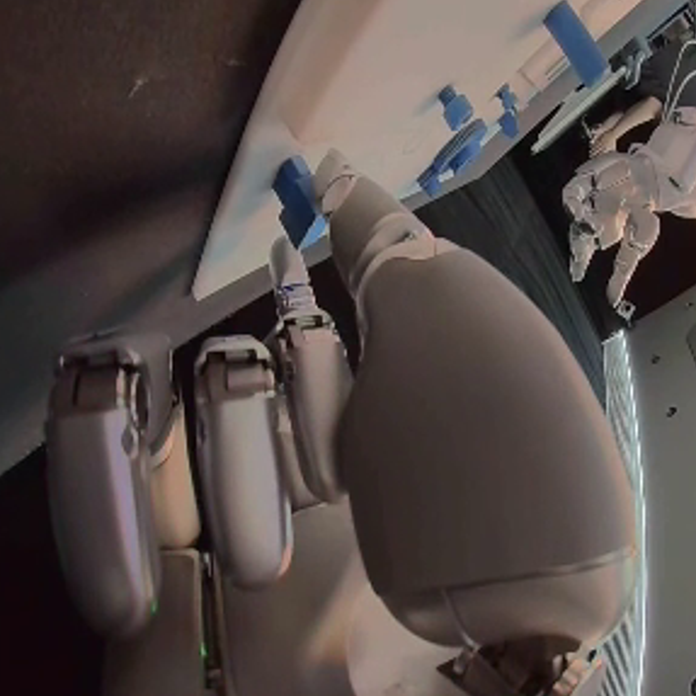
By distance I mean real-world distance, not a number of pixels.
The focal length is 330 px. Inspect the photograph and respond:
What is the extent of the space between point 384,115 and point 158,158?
9.0 cm

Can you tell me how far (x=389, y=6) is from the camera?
64mm

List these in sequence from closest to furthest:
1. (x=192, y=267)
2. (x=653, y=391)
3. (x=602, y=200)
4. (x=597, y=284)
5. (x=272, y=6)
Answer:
(x=272, y=6) → (x=192, y=267) → (x=602, y=200) → (x=653, y=391) → (x=597, y=284)

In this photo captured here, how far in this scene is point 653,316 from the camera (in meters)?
2.153

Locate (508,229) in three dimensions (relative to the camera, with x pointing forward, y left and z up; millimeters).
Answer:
(1663, -908, 532)

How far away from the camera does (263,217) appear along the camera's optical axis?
0.525 feet

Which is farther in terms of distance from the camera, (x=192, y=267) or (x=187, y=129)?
(x=192, y=267)

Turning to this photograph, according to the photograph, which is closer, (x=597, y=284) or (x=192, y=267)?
(x=192, y=267)

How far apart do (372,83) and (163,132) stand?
68 mm

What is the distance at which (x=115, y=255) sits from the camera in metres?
0.110

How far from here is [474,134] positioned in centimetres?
25.1

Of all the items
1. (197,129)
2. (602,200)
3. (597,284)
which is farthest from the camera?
(597,284)

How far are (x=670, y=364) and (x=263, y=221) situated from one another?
2877mm

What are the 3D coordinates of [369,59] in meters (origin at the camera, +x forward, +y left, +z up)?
(0.081, -0.005, 0.068)

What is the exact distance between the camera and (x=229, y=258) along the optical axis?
0.181 metres

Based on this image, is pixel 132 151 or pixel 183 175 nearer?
pixel 132 151

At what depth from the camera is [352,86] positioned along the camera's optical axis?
8.9 centimetres

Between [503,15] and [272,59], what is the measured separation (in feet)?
0.310

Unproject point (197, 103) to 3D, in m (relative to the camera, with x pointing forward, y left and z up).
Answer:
(0.080, 0.046, 0.056)

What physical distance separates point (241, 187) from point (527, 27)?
154mm

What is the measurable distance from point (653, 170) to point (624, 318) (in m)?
2.987

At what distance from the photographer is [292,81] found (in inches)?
3.34

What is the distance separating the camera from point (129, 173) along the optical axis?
0.275 ft
